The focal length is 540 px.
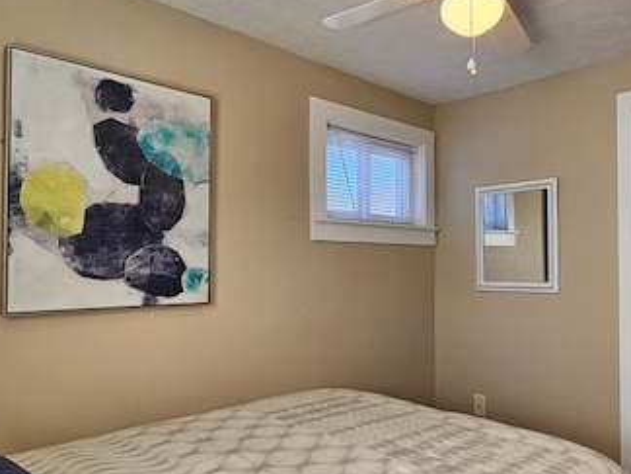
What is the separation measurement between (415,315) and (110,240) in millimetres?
1794

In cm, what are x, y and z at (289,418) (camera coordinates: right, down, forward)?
(-9, 64, 184)

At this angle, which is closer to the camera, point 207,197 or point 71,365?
point 71,365

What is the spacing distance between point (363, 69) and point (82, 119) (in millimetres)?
1411

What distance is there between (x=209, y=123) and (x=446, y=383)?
1.99m

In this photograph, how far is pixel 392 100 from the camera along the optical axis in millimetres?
3108

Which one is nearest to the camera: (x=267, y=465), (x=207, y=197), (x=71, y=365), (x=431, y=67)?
(x=267, y=465)

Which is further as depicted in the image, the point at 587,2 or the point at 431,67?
the point at 431,67

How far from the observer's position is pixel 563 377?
8.50ft

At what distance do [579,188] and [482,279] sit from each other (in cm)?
73

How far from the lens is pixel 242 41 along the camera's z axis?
2496mm

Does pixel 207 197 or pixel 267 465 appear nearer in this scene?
pixel 267 465

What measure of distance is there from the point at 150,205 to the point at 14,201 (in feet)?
1.44

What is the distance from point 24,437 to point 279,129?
1594 mm

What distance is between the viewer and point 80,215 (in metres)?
1.97

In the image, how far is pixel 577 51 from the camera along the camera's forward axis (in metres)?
2.48

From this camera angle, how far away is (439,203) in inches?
129

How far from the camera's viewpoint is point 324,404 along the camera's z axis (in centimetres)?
203

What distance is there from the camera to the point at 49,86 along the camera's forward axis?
1.94 m

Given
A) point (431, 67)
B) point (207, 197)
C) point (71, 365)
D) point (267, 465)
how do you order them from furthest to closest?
point (431, 67) > point (207, 197) > point (71, 365) > point (267, 465)

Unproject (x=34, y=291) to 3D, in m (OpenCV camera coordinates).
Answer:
(-0.91, 0.19, 1.86)

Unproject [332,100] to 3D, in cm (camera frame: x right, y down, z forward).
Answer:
(10, -67, 281)

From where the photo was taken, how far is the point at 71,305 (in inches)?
75.6
